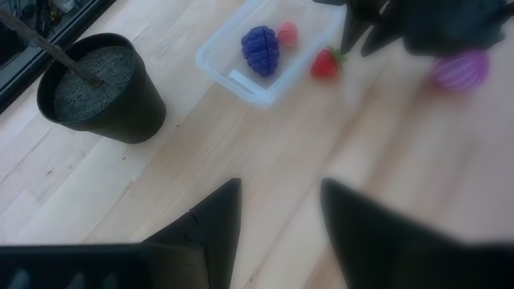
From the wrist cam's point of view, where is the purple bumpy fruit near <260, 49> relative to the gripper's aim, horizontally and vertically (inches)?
0.4 inches left, then 2.3 inches up.
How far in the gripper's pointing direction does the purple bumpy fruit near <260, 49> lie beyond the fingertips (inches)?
9.6 inches.
